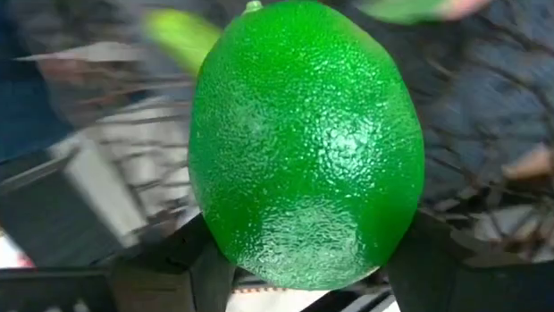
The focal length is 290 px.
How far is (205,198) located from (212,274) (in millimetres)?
18

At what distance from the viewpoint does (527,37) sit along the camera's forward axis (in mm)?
154

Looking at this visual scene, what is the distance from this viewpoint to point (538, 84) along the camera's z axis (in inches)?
6.30

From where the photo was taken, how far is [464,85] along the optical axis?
175 mm

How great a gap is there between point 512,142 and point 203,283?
204 millimetres

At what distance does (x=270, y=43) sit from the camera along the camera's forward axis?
2.57 inches

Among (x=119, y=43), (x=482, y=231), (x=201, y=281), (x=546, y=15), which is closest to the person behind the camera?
(x=201, y=281)

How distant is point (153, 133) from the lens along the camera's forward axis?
329 millimetres

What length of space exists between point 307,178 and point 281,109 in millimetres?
17

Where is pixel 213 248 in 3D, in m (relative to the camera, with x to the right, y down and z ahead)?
(-0.015, 0.022, 0.070)

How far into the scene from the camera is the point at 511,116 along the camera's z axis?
0.566ft

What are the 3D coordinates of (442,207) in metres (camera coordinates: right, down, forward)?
(0.125, 0.039, 0.214)

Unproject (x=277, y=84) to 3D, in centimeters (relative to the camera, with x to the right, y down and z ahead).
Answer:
(0.0, -1.6, 6.4)

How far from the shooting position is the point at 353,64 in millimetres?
65

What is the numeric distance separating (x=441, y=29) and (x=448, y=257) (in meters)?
0.152

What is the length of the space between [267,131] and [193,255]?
0.031 meters

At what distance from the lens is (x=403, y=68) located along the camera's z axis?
0.179 meters

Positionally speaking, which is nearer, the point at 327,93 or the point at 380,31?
the point at 327,93

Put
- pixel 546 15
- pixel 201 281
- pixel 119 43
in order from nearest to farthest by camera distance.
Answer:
pixel 201 281 → pixel 546 15 → pixel 119 43

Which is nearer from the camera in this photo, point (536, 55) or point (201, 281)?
point (201, 281)

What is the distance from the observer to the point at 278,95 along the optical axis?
64 millimetres

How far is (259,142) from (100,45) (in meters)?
0.333

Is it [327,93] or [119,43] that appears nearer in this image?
[327,93]
